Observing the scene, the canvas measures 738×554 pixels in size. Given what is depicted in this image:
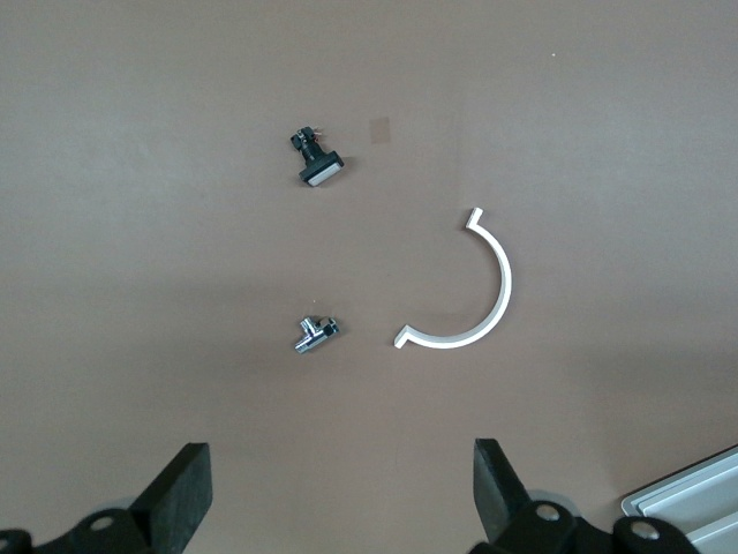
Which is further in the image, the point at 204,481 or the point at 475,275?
the point at 475,275

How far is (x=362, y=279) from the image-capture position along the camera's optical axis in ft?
1.831

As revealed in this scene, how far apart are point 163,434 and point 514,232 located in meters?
0.535

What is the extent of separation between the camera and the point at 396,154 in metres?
0.533

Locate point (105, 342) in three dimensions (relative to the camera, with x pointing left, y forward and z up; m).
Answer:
(0.357, 0.593, -0.080)

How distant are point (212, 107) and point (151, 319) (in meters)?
0.281

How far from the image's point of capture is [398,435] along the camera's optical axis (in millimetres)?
586

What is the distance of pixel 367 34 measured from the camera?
20.25 inches

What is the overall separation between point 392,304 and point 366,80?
0.882 ft

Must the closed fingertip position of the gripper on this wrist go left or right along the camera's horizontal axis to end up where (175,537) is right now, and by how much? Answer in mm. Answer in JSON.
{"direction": "left", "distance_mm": 46}

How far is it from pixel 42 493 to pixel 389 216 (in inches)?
24.69

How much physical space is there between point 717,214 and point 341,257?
1.466 ft

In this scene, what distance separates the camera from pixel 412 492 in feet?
1.959

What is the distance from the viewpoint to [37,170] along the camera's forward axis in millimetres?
564

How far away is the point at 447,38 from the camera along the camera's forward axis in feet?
1.673

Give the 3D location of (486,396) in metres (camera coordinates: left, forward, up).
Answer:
(-0.145, 0.570, -0.146)

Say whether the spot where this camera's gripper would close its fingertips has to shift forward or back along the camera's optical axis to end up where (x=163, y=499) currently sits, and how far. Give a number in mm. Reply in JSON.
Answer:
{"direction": "back", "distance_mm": 48}

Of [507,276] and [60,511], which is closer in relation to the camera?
[507,276]

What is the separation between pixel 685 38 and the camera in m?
0.494

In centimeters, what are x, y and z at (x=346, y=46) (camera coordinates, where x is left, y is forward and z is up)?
(3.0, 51.8, 27.4)

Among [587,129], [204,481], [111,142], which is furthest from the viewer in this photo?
[111,142]

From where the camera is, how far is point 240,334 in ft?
1.899

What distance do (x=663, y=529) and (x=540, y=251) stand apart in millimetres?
475

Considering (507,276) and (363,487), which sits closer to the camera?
(507,276)

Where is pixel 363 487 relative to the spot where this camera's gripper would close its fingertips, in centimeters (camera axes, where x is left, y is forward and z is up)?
(0.2, 43.6, -21.5)

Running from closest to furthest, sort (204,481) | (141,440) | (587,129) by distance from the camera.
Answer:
(204,481) < (587,129) < (141,440)

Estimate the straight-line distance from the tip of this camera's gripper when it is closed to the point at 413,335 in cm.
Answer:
39.0
